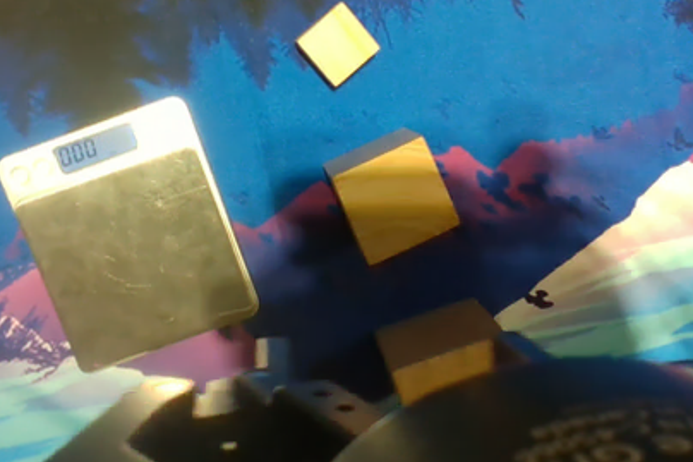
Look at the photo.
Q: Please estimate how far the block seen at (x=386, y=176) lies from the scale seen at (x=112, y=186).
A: about 14.4 cm
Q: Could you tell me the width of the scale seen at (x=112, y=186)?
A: about 10.3 cm
